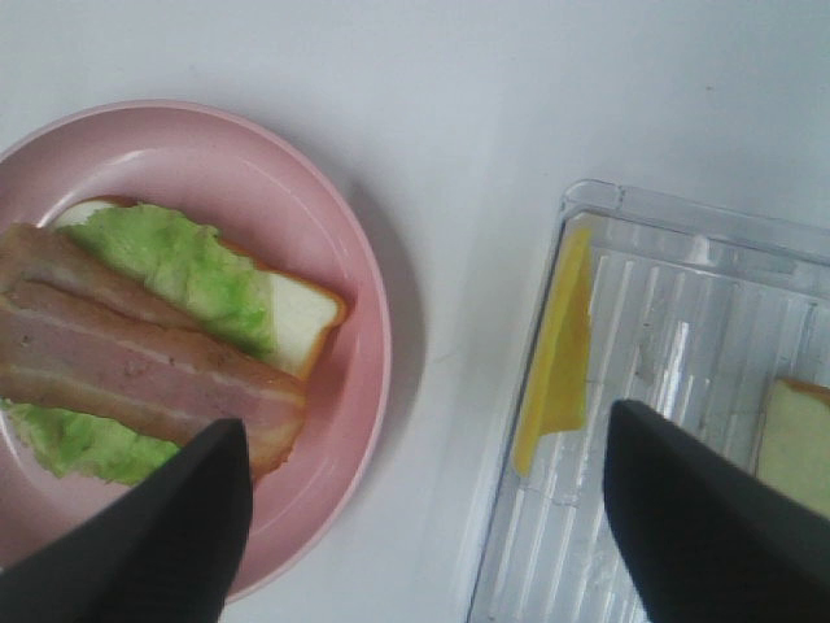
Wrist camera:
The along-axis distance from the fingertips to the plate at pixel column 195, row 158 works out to 187 mm.
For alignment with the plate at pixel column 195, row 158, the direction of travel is left.
